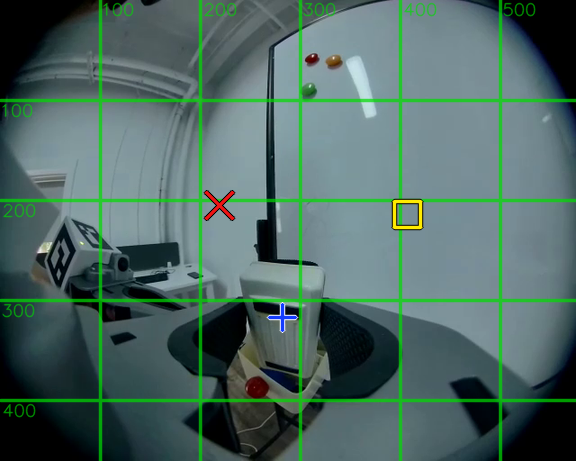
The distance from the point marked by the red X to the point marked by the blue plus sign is 121.7 cm.
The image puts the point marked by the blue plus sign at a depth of 5.9 cm.
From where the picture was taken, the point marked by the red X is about 109.9 cm away.
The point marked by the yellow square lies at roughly 11.6 cm from the camera.
